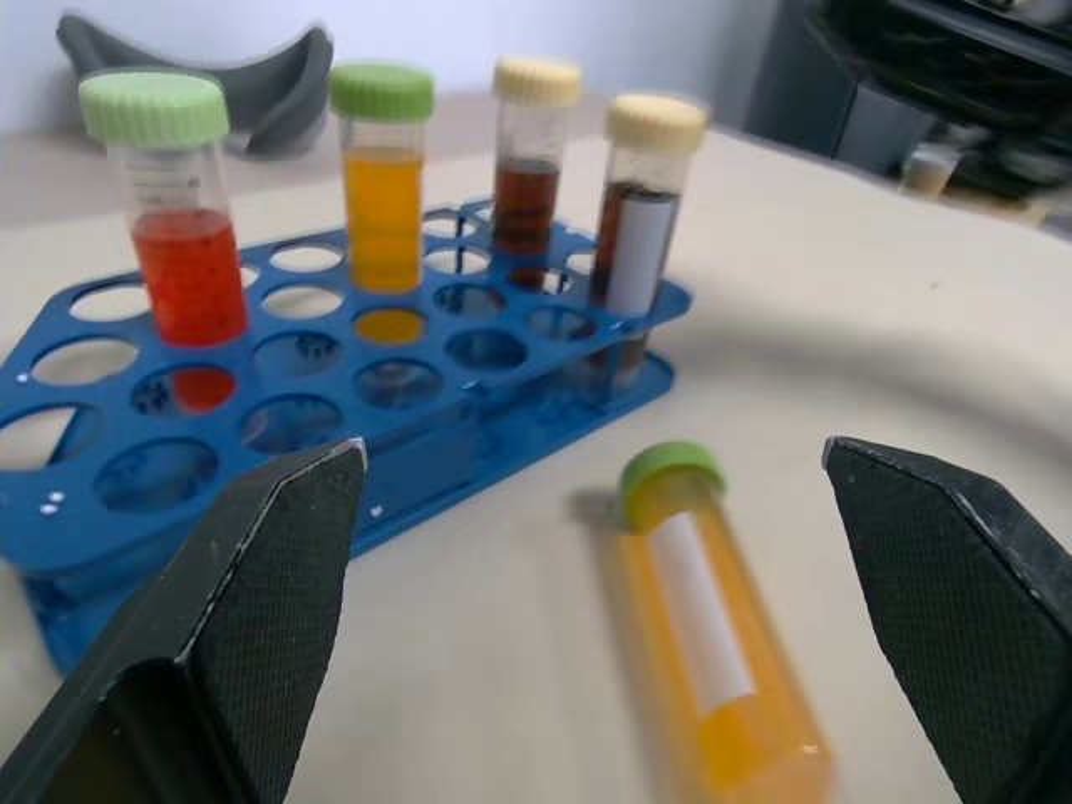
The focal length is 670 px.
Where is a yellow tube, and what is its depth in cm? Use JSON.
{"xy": [724, 632], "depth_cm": 17.6}
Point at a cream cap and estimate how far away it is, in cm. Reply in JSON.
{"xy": [533, 82], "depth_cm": 26.9}
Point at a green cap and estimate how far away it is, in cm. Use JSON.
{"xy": [377, 91], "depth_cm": 22.6}
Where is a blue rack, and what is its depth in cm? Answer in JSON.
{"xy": [453, 409], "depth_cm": 21.8}
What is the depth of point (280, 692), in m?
0.070
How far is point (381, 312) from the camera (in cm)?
26.9
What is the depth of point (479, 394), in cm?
22.6
